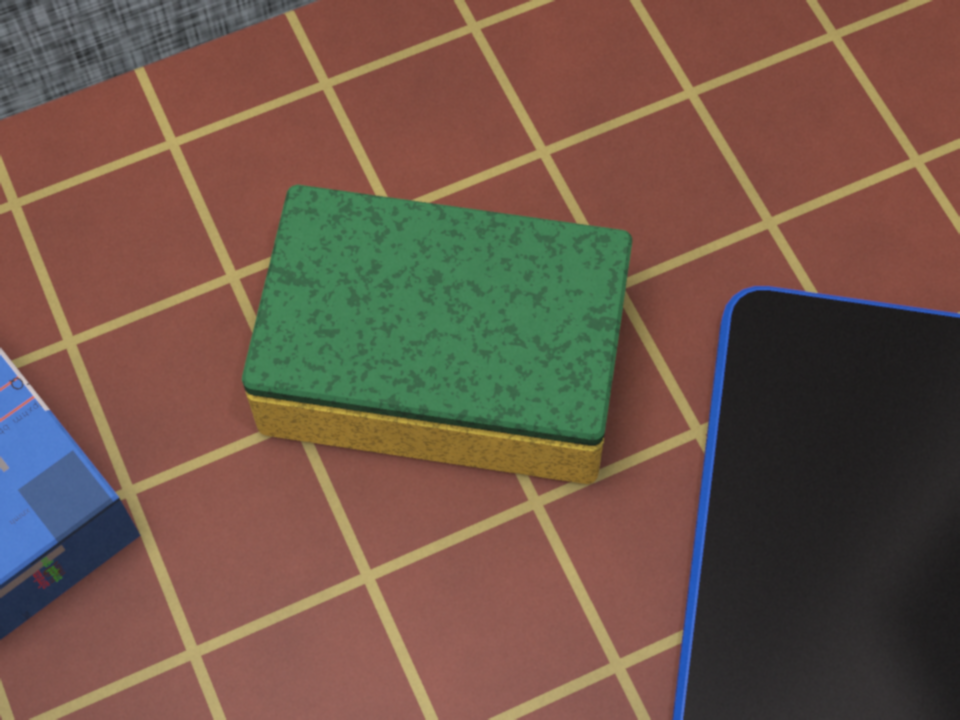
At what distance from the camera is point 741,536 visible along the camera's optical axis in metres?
0.413

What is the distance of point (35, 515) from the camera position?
1.297 ft

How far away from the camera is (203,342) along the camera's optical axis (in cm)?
44.5

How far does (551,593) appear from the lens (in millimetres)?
416

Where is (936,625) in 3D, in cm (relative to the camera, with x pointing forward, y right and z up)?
(40.4, 10.6, -6.2)

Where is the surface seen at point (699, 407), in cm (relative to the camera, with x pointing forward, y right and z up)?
(43.6, 5.5, -1.2)

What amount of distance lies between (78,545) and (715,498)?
0.494ft

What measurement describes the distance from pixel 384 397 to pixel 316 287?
0.033 meters

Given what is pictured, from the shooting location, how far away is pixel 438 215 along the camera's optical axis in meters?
0.423

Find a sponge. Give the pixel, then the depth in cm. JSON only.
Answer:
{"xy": [439, 333], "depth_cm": 41.0}

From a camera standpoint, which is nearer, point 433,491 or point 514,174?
point 433,491

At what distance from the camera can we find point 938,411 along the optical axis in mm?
426

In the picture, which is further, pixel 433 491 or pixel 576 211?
pixel 576 211

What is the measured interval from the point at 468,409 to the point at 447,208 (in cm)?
5.4

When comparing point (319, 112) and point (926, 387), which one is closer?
point (926, 387)

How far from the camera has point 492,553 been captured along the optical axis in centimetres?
42.0

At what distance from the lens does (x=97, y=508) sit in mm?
396

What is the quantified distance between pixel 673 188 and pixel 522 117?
0.046 metres
